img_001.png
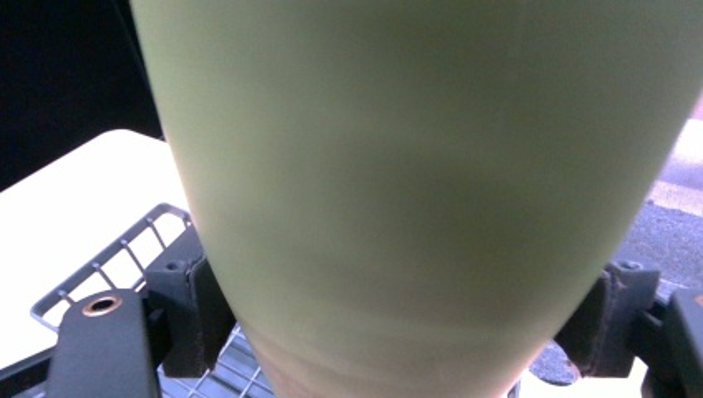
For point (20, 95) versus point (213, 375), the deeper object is point (20, 95).
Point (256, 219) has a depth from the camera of 5 centimeters.
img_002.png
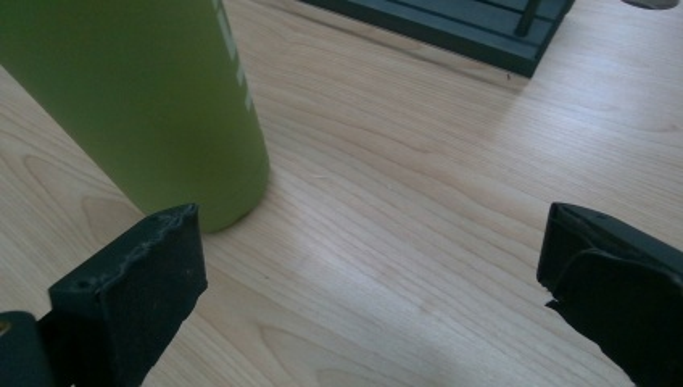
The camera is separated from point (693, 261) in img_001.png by 116 centimeters.
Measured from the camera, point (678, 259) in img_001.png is 117 centimeters away.
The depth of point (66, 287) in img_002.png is 6 centimeters.
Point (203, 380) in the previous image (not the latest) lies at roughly 24 centimeters from the camera.
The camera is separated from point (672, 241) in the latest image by 17 centimeters.
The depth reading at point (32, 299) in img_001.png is 30 centimeters.
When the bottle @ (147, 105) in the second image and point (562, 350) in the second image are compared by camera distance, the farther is point (562, 350) in the second image.
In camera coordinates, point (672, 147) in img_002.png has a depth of 20 centimeters.
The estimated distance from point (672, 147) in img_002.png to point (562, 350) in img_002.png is 15 centimeters.
